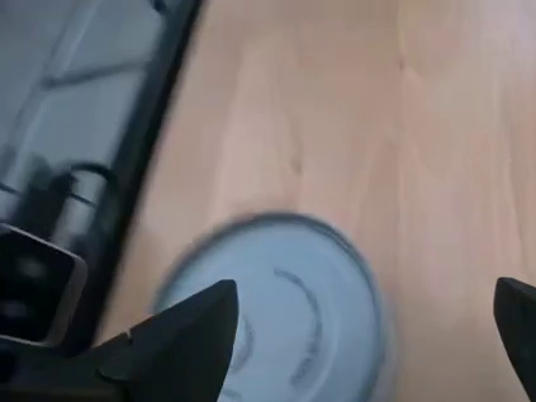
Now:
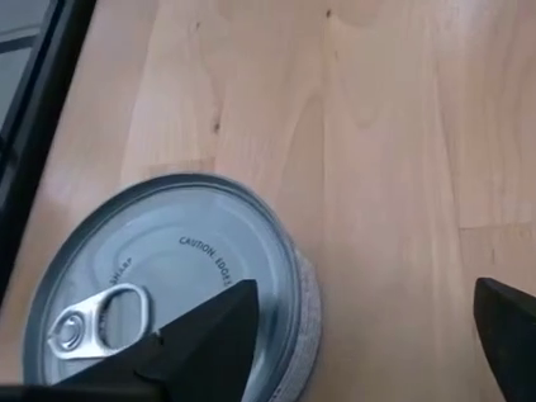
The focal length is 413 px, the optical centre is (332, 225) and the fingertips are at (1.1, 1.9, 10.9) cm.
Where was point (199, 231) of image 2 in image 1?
[291, 265]
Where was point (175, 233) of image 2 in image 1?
[269, 266]
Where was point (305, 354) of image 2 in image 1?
[383, 385]
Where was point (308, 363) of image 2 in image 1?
[384, 394]
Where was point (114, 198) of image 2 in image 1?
[217, 233]
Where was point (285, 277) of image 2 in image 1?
[368, 311]
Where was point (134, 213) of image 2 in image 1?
[234, 247]
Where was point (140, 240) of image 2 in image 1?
[238, 271]
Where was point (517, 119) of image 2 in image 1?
out of view
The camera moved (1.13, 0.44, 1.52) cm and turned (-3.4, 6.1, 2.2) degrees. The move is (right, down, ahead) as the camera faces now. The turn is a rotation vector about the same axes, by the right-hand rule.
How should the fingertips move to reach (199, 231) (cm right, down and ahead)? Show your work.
Same point in image 1: (291, 265)
Lens distortion: small
Without the rotation = (291, 265) rotated by (3.4, -6.1, -2.2) degrees = (247, 243)
Parallax in x = 247 - 199 = 48 px
Pixels from centre = 247 - 332 = -85 px
Depth = (focal length · move right - pixels from centre · move ahead) / parallax = (413 · 1.13 - (-85) · 1.52) / 48 = (466.69 - (-129.2)) / 48 = 595.89 / 48 = 12.4 cm
Right of the camera = (x - centre x) · depth / focal length = (199 - 332) · 12.4 / 413 = -4.0 cm
Down from the camera = (y - centre y) · depth / focal length = (231 - 225) · 12.4 / 413 = 0.2 cm
From the fingertips = (right, down, depth) - fingertips = (-4.0, 0.2, 12.4) - (1.1, 1.9, 10.9) = (-5.1, -1.7, 1.5) cm
Is that point where the fingertips would close? no
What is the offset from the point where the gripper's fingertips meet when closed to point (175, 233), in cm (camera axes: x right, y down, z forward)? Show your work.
Same point in image 1: (269, 266)
Lens distortion: small
Without the rotation = (269, 266) rotated by (3.4, -6.1, -2.2) degrees = (225, 245)
Parallax in x = 225 - 175 = 50 px
Pixels from centre = 225 - 332 = -107 px
Depth = (focal length · move right - pixels from centre · move ahead) / parallax = (413 · 1.13 - (-107) · 1.52) / 50 = (466.69 - (-162.64)) / 50 = 629.33 / 50 = 12.6 cm
Right of the camera = (x - centre x) · depth / focal length = (175 - 332) · 12.6 / 413 = -4.8 cm
Down from the camera = (y - centre y) · depth / focal length = (233 - 225) · 12.6 / 413 = 0.2 cm
From the fingertips = (right, down, depth) - fingertips = (-4.8, 0.2, 12.6) - (1.1, 1.9, 10.9) = (-5.9, -1.7, 1.7) cm
Is that point where the fingertips would close? no
